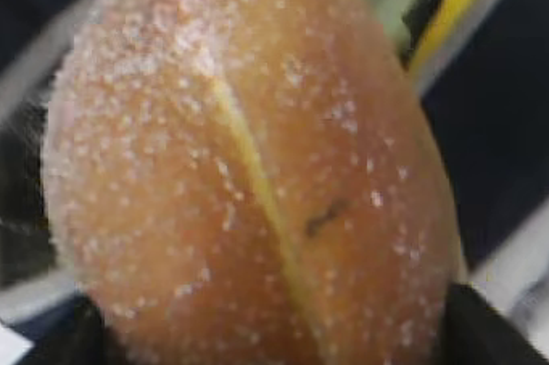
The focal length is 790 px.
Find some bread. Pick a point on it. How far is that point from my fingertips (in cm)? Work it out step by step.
Where the fingertips would meet: pixel (276, 340), depth ≈ 12.1 cm
Bread: pixel (256, 238), depth ≈ 9.4 cm
Ahead = object depth - fingertip depth = 9.4 - 12.1 = -2.7 cm
Right of the fingertips ≈ -0.2 cm
Down from the fingertips ≈ -1.8 cm
Distance = √(ahead² + right² + down²) = √((-2.7)² + (-0.2)² + (-1.8)²) = 3.3 cm
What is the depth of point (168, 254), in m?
0.097
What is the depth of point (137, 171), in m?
0.098
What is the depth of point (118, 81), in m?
0.101
